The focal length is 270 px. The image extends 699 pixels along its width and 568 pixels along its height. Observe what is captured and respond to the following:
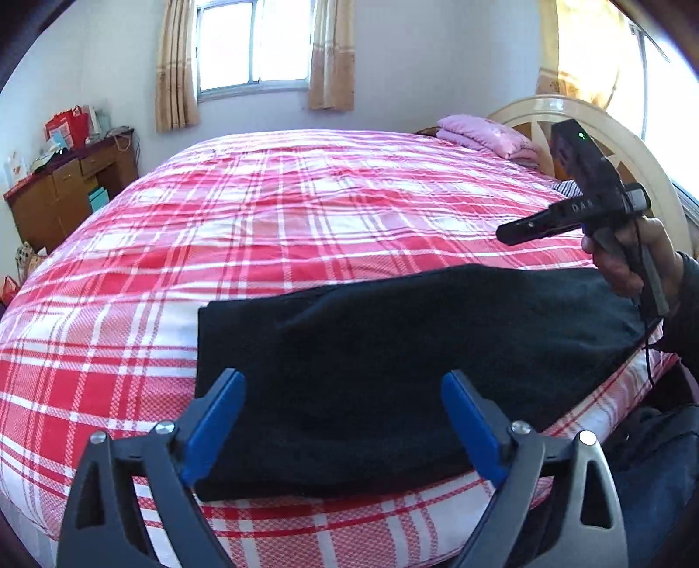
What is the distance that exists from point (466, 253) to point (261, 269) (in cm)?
23.7

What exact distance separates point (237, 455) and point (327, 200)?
35.3 centimetres

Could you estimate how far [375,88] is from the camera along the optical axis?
5.706 ft

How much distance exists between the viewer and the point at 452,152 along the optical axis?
964mm

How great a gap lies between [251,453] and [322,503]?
47 mm

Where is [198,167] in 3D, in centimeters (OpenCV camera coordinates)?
(-33.4, -30.5, 50.9)

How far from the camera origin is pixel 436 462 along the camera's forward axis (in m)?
0.122

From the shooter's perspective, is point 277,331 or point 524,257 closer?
point 277,331

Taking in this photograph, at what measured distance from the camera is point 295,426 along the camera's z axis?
0.126 meters

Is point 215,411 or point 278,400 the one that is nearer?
point 215,411

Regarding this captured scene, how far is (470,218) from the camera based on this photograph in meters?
0.389

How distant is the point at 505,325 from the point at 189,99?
2.404 metres

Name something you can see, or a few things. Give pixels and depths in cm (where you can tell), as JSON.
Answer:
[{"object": "wooden desk", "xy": [66, 192]}, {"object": "red-and-white plaid bed", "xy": [306, 210], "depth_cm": 34.9}, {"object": "cream headboard", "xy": [612, 144]}, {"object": "folded pink blanket", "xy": [485, 136], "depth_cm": 106.4}]

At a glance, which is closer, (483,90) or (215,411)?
(215,411)

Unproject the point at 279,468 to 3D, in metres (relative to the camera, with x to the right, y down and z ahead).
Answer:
(-0.030, 0.082, 0.109)

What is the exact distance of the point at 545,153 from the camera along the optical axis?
1056 millimetres

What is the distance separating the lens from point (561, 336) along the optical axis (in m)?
0.193

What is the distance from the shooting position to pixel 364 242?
29.4 cm
